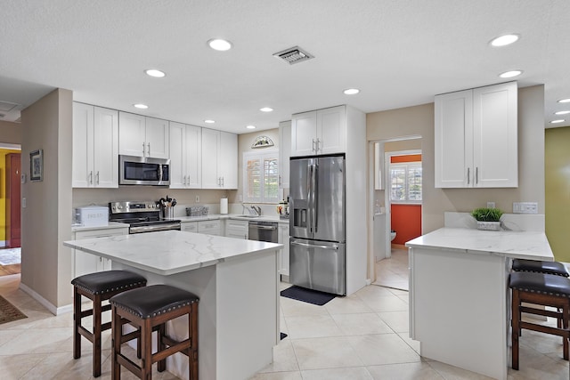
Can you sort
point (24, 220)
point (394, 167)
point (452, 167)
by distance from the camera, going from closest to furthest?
point (452, 167), point (24, 220), point (394, 167)

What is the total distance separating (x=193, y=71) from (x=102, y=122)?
1.98 metres

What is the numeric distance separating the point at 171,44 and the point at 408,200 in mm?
5966

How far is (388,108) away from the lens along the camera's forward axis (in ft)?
13.7

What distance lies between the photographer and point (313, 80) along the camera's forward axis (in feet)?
10.3

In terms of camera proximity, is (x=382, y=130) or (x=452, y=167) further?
(x=382, y=130)

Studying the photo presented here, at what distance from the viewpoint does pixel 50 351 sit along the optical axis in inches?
105

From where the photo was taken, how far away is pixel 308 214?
4.26 meters

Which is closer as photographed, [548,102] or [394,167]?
[548,102]

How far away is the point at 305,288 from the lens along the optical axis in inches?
171

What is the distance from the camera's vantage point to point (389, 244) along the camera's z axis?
6273mm

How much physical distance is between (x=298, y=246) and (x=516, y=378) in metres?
2.62

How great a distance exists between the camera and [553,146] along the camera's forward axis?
5.46 m

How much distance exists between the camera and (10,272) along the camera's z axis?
5.15 meters

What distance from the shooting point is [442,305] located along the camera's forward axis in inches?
96.3

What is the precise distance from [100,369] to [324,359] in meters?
1.67

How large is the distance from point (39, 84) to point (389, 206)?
18.3ft

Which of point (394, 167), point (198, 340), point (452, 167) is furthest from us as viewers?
point (394, 167)

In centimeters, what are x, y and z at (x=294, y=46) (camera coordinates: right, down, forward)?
(7, -108, 240)

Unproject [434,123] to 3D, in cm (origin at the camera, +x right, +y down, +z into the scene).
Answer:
(180, -81, 386)

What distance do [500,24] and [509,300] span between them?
212 centimetres

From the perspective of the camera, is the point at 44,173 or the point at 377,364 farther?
the point at 44,173

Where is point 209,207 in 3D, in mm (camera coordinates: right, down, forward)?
(-1410, 334, 5984)
